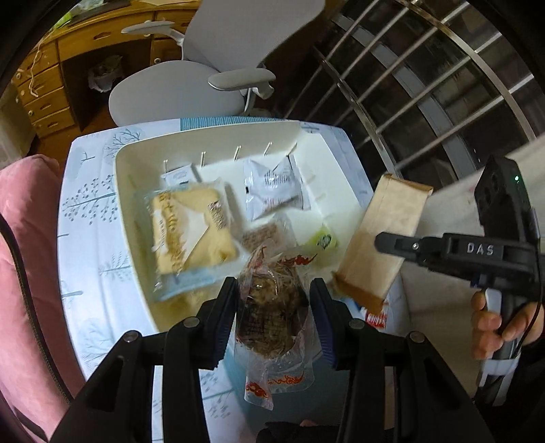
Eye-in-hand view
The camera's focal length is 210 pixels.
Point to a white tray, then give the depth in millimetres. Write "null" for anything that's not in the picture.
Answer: (123, 191), 195 mm
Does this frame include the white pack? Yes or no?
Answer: yes
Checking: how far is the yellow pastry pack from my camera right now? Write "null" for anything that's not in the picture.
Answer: approximately 229 mm
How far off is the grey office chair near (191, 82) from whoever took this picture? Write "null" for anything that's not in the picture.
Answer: approximately 603 mm
